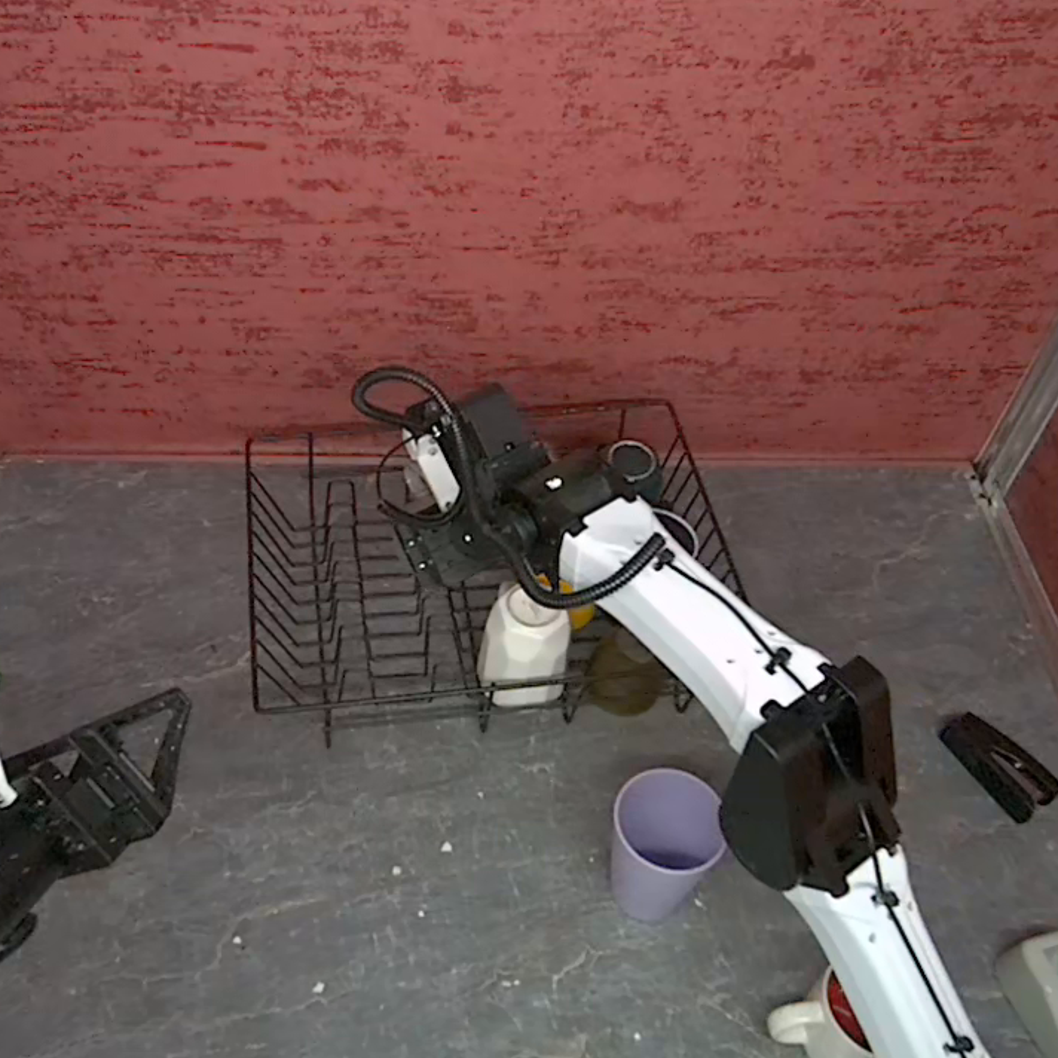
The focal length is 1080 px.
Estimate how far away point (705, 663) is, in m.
0.645
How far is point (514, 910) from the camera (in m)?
0.908
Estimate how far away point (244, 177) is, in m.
0.986
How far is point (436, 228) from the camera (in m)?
1.032
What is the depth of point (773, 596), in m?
1.162
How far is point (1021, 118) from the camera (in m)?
0.958
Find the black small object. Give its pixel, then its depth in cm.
(1020, 788), 96.6 cm
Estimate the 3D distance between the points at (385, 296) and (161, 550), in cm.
36.0
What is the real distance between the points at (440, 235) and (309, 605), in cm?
38.4
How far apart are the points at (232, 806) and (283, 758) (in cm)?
6.4
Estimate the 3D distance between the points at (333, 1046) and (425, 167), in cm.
75.6
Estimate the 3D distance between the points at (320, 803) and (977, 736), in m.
0.613
